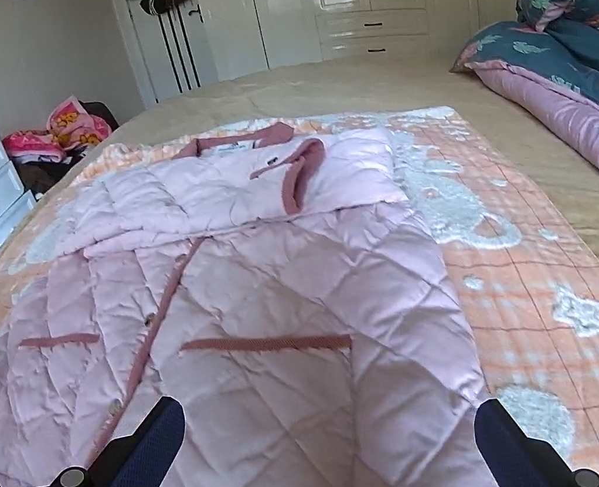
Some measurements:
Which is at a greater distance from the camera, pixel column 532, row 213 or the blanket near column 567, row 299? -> pixel column 532, row 213
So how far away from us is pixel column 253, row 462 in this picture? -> 18.4 centimeters
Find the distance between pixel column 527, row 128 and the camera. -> 64.4 centimeters
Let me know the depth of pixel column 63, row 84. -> 207.8 centimeters
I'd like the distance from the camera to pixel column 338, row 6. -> 218.4 centimeters
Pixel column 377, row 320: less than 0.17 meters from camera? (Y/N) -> N
